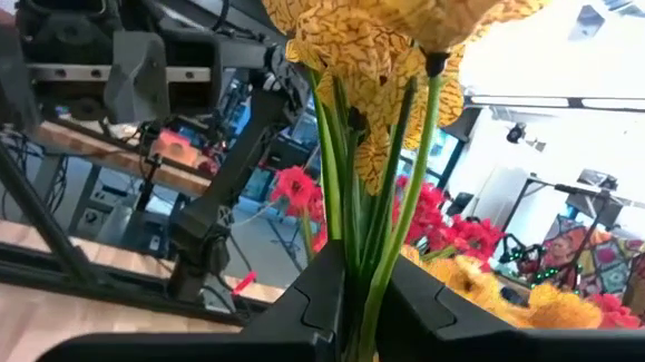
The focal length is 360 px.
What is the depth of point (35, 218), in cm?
45.6
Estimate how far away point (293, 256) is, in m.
3.896
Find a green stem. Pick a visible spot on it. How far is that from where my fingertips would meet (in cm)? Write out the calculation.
Where the fingertips would meet: pixel (362, 258), depth ≈ 10.9 cm
Green stem: pixel (331, 179), depth ≈ 10.0 cm
Forward = object depth − fingertip depth = 10.0 − 10.9 = -0.9 cm
Right of the fingertips ≈ -1.0 cm
Down from the fingertips ≈ -2.3 cm
Distance = √(forward² + right² + down²) = √((-0.9)² + (-1.0)² + (-2.3)²) = 2.7 cm
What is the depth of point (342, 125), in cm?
9.6
